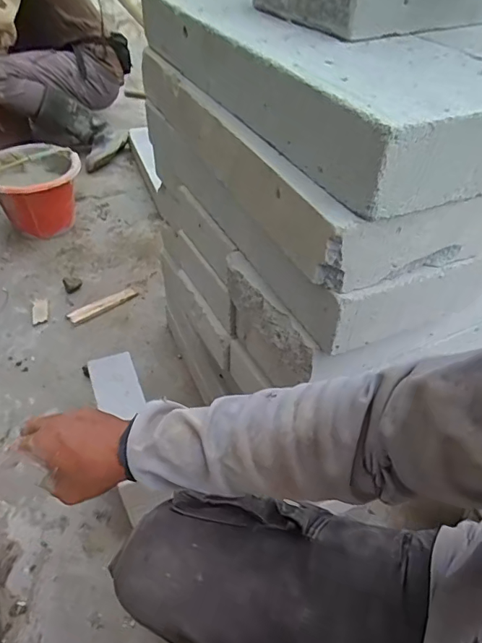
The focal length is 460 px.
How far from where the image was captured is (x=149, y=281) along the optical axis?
4.414ft

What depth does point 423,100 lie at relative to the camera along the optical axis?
372 mm

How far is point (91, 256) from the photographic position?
4.602 feet

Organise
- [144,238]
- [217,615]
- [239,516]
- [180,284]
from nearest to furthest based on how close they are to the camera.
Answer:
[217,615] < [239,516] < [180,284] < [144,238]

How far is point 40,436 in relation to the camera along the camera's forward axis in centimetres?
39.4

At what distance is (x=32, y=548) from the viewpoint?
0.754 m

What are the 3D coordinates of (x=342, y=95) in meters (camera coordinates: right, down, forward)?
(0.081, -0.178, 0.379)

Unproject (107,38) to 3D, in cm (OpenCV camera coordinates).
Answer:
(-56.1, -117.8, 200.1)

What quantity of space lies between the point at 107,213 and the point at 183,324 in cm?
78.4

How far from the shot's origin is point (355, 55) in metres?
0.482

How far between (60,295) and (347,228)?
42.49 inches

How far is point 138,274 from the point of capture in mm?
1364

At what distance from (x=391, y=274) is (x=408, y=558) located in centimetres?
26.8

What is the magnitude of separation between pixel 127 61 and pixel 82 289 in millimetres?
1313

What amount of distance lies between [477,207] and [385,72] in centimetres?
14.9

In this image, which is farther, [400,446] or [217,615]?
[217,615]

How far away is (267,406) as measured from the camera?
360 millimetres

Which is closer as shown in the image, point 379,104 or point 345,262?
point 379,104

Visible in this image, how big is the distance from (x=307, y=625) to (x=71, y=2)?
2.247 m

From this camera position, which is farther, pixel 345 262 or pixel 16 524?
pixel 16 524

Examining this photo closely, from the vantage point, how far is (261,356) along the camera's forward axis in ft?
2.182

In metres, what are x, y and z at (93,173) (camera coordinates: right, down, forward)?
(-0.587, -0.583, 1.863)

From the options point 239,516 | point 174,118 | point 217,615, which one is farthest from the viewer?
point 174,118
